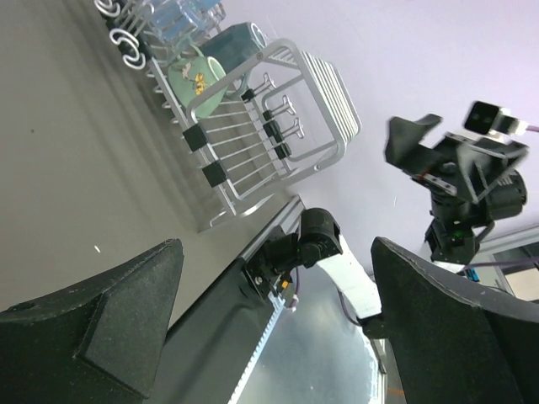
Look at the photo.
Question: Going 200mm along the direction the fingers point: short of the mug at x=191, y=75 still?
[a] Yes
[b] No
Answer: [a]

Question: lateral delta fingertips to the mug at x=191, y=75
[a] right by 124mm
[b] left by 124mm
Answer: [b]

